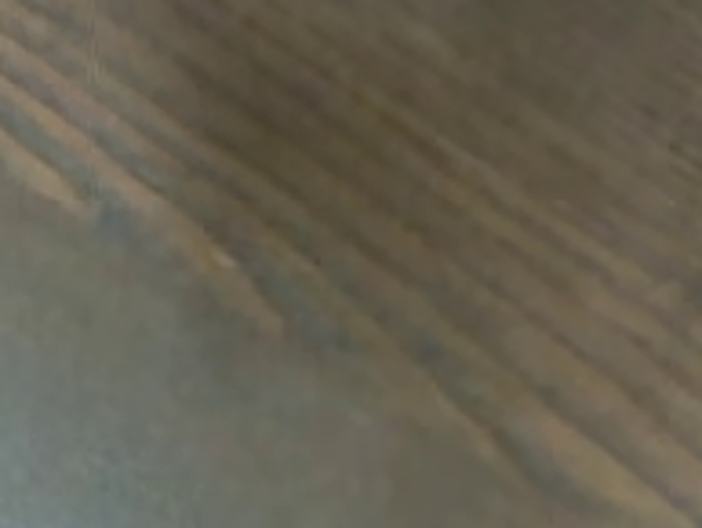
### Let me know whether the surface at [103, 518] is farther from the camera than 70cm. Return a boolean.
false

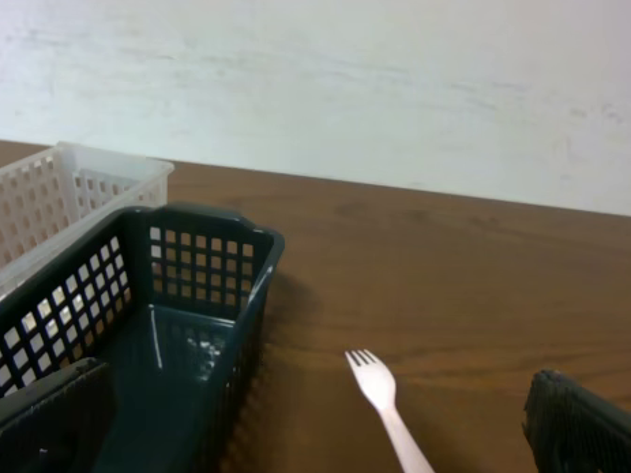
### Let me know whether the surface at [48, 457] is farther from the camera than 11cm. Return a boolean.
false

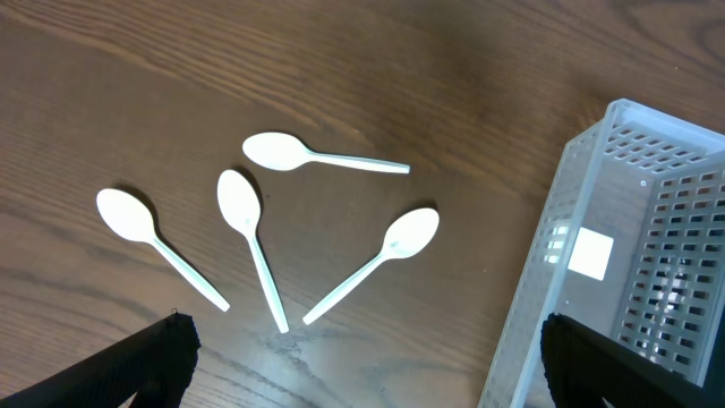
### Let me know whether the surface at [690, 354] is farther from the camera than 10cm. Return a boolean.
true

